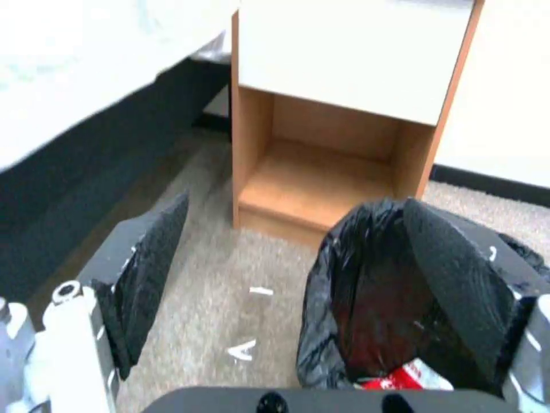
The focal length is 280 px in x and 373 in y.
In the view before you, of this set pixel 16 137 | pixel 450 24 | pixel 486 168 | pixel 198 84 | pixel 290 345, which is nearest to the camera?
pixel 16 137

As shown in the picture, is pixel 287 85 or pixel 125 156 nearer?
pixel 125 156

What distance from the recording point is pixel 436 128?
0.49m

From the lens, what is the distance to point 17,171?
0.892ft

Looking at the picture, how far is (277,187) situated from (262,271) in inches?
6.94

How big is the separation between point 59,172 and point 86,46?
0.414 feet

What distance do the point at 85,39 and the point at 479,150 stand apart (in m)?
1.01

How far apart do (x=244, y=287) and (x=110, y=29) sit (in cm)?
42.7

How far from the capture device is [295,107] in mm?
873

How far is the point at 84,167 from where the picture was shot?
1.154ft

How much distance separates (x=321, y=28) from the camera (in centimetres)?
45.6

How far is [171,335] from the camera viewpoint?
0.51 m

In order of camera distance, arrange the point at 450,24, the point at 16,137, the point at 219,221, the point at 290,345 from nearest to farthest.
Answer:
1. the point at 16,137
2. the point at 450,24
3. the point at 290,345
4. the point at 219,221

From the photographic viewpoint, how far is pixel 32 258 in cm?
30.8

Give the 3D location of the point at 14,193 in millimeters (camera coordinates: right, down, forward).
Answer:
(-258, -11, 273)

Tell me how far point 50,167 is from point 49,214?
0.136 feet

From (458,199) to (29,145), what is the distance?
101.5cm

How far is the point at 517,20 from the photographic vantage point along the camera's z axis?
69.9 centimetres

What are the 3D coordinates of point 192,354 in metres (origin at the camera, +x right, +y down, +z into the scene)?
(-0.146, 0.193, 0.495)

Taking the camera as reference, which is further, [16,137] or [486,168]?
[486,168]

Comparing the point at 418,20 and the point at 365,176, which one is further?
the point at 365,176

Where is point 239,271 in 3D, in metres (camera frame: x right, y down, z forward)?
(-0.080, 0.106, 0.626)

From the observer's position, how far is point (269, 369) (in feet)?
1.60
